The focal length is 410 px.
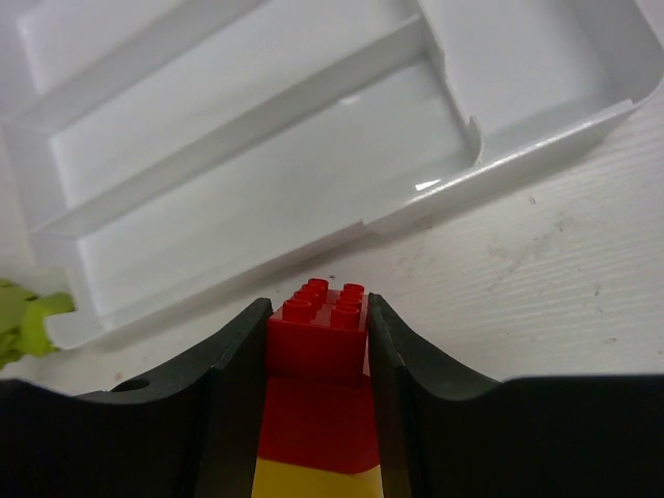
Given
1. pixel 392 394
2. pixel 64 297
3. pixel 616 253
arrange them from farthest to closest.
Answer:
pixel 64 297 → pixel 616 253 → pixel 392 394

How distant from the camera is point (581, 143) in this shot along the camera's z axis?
195mm

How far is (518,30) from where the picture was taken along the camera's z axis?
0.686ft

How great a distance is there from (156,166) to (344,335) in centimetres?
17.3

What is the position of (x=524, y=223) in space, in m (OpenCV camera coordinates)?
(0.096, -0.014, 0.207)

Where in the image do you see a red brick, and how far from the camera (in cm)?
(320, 337), 12.6 cm

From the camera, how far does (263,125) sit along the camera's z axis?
9.29 inches

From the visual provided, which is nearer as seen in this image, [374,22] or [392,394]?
[392,394]

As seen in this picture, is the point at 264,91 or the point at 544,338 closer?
the point at 544,338

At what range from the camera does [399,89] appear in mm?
223

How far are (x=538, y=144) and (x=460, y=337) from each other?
3.99 inches

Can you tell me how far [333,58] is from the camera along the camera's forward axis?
0.235m

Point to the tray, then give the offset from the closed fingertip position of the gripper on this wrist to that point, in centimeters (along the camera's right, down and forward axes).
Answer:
(208, 145), offset (-6.8, -8.1, 8.8)

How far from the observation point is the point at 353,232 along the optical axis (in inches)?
8.23

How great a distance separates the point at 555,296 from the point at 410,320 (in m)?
0.073

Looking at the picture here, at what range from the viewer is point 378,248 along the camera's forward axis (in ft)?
0.743

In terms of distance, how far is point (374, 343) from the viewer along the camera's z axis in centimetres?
11.1

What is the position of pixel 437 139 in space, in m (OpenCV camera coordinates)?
(0.055, -0.059, 0.217)

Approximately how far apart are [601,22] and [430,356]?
192mm
